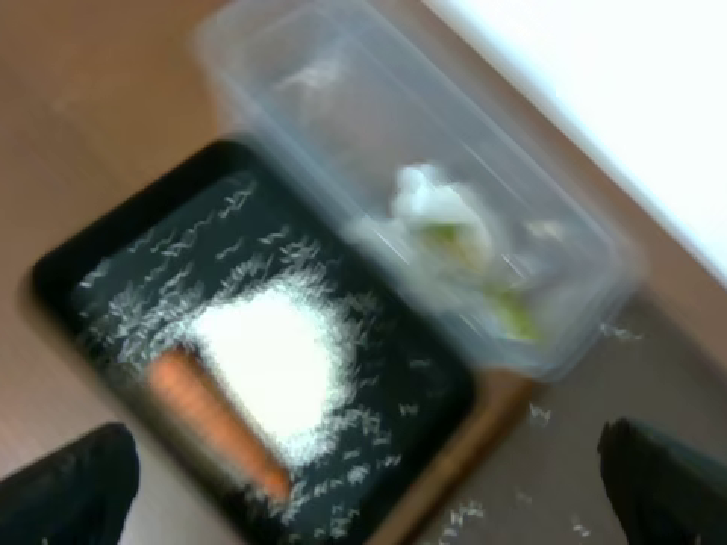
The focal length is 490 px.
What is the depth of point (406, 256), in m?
0.330
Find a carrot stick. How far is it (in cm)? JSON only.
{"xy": [185, 388], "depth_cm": 31.7}
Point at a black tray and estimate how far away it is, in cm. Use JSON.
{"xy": [147, 255], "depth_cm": 36.1}
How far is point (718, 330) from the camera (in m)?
0.474
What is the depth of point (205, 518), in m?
0.320
